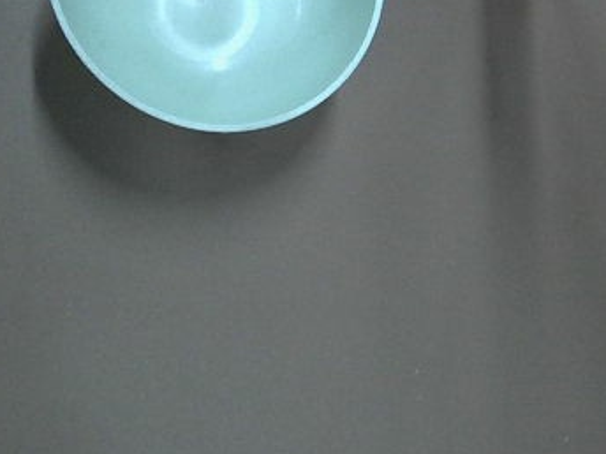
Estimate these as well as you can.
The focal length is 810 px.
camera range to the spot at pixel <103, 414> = 34.6 cm
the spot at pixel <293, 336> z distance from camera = 36.8 cm
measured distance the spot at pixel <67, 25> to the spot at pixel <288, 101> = 9.0 cm
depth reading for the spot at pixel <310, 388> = 37.0 cm
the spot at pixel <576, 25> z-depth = 41.1 cm
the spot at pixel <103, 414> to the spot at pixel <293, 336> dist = 8.8 cm
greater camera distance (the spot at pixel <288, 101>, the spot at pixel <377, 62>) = The spot at pixel <377, 62>
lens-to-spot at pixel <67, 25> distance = 29.1 cm
